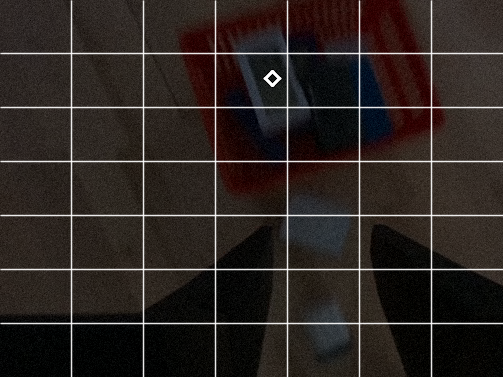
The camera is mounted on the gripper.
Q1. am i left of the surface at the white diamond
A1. No.

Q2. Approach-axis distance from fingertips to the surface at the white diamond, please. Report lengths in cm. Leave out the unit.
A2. 14.8

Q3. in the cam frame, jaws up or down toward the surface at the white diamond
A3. up

